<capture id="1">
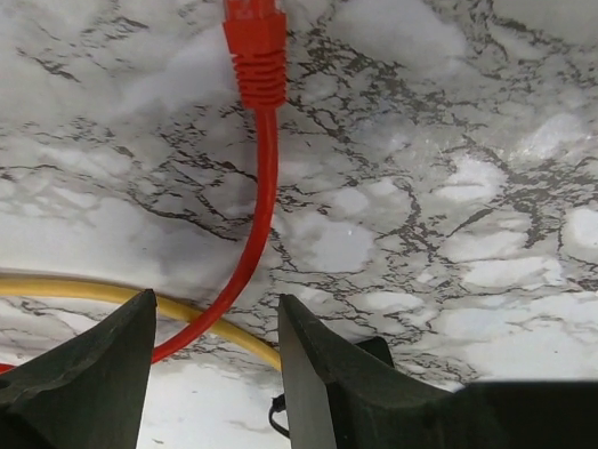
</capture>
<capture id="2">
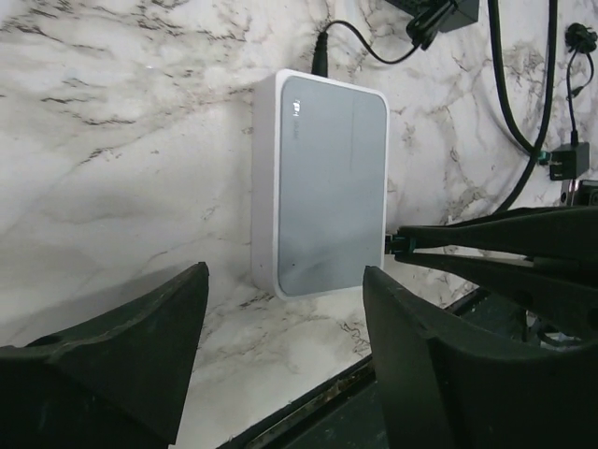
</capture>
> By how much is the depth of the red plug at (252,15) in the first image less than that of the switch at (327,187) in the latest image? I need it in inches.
3 inches
